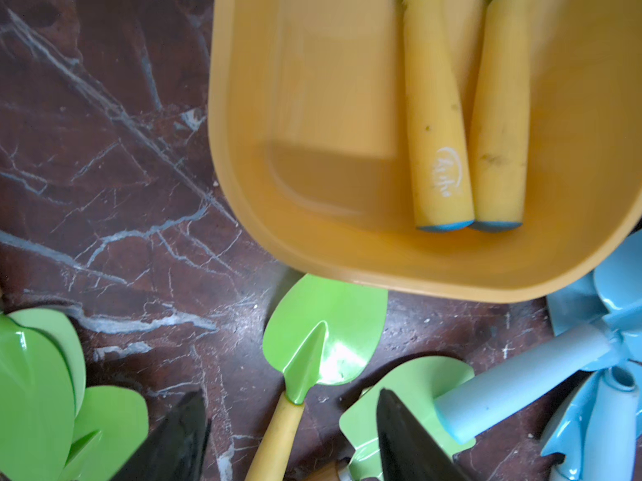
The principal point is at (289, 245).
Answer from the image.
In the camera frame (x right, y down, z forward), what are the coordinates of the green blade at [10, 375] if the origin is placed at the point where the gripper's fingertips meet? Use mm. -174, 24, 78
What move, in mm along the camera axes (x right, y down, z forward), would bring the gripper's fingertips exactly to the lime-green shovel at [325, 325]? 22, -5, 78
